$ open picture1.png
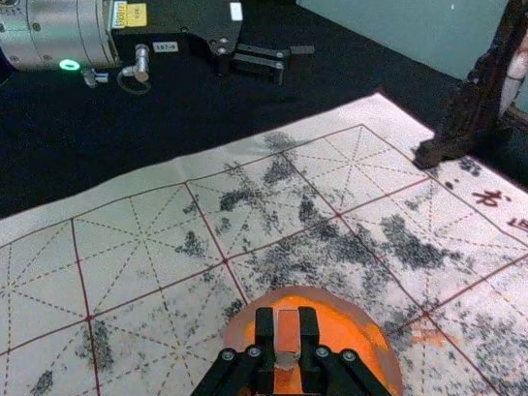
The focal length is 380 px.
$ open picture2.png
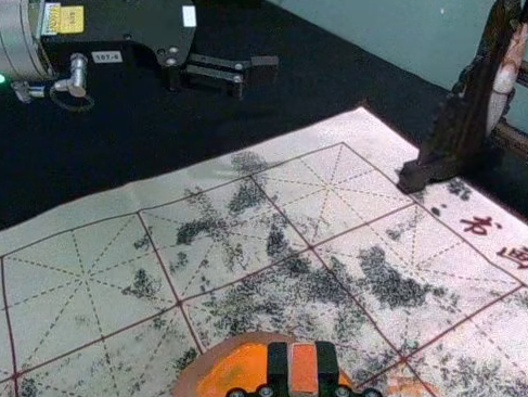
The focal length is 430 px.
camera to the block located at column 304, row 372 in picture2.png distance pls 14.7 centimeters
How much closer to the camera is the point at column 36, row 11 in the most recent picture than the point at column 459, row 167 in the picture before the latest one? 6.8 centimeters
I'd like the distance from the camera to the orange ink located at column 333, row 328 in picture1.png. 21.7 centimeters
